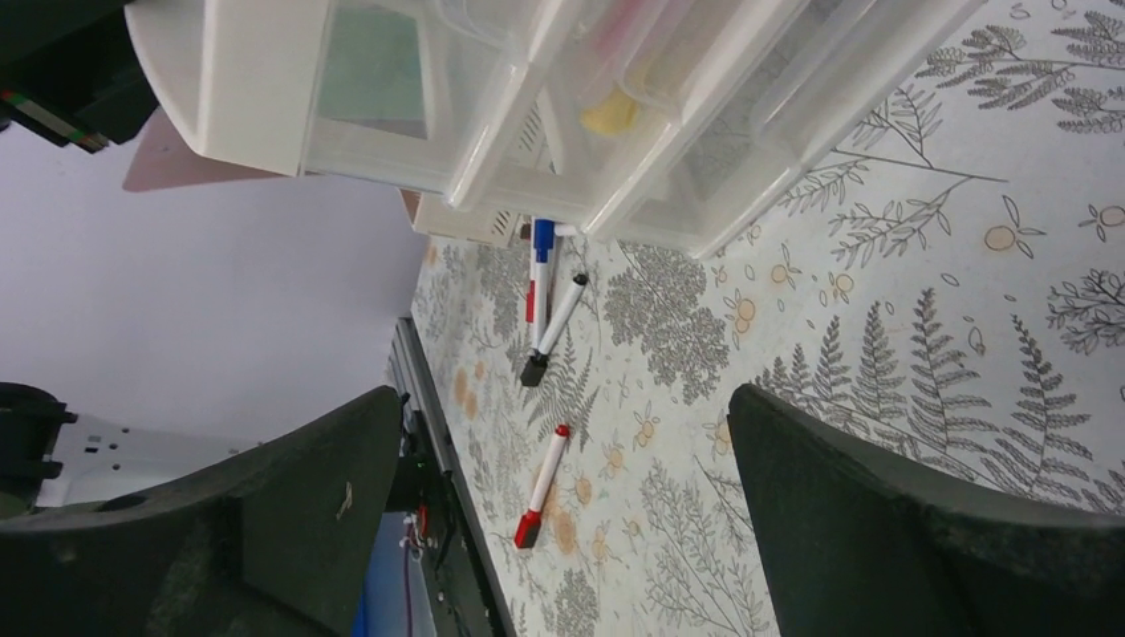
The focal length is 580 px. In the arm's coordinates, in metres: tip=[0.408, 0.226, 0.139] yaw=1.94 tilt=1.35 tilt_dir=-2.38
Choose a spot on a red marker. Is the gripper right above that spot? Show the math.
Red marker: pixel (532, 518)
Spot straight below the gripper: (876, 416)
Gap right in the picture: about -0.274 m
Gap up in the picture: about -0.053 m
Picture right, in the arm's axes = (cos(yaw), sin(yaw)) = (cos(1.94), sin(1.94)) = (-0.361, 0.933)
Picture up, in the arm's axes = (-sin(yaw), cos(yaw)) = (-0.933, -0.361)
Move = gap right * picture right + gap up * picture up = -0.274 * (-0.361, 0.933) + (-0.053) * (-0.933, -0.361) = (0.148, -0.237) m
Goal = tip + move = (0.408, 0.226) + (0.148, -0.237) = (0.556, -0.011) m
Distance to move = sqrt(0.148^2 + (-0.237)^2) = 0.279 m
Lined up (within 0.02 m)? 0.279 >= 0.02, so no
